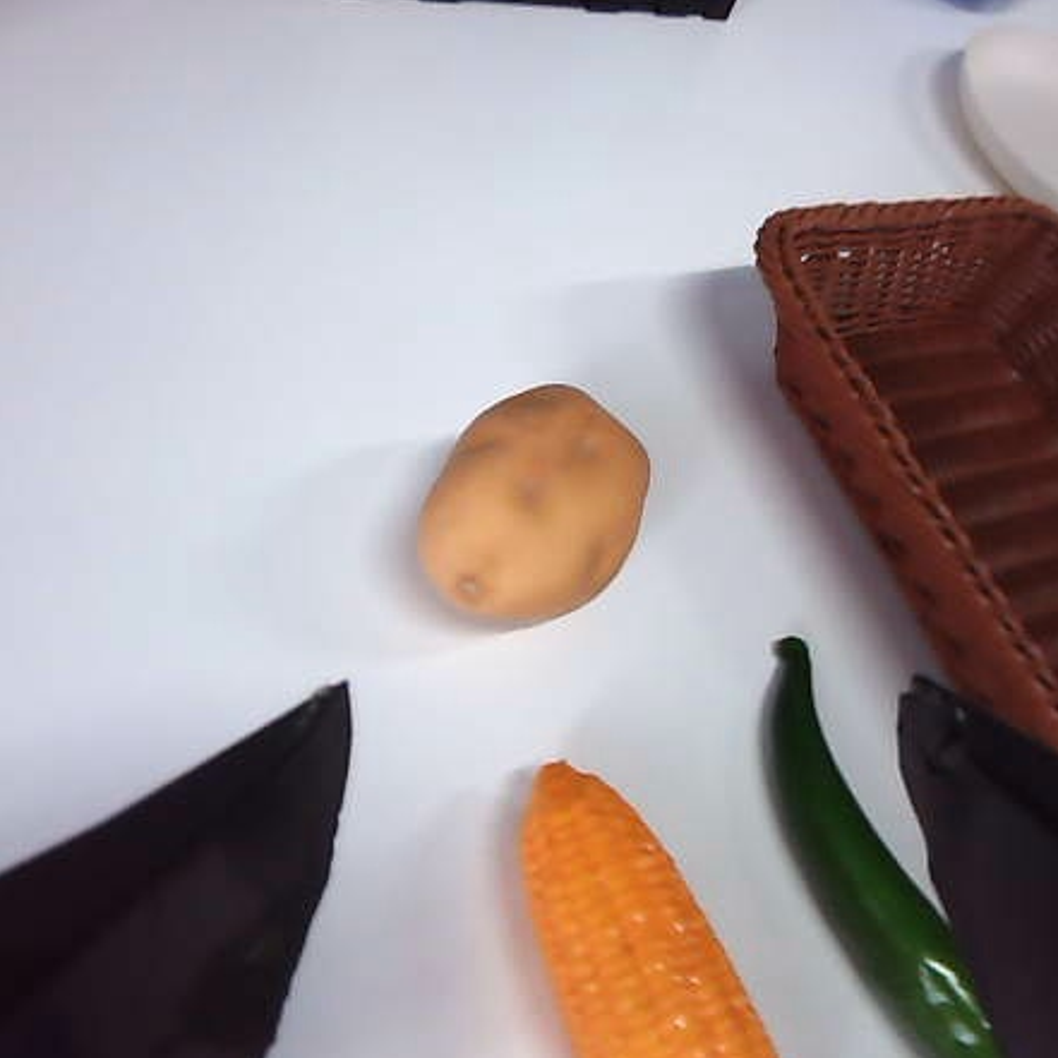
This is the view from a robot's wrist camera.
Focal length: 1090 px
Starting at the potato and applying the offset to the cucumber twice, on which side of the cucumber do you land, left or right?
right
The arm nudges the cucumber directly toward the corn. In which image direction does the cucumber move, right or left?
left
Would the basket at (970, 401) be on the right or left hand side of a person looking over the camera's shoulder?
right
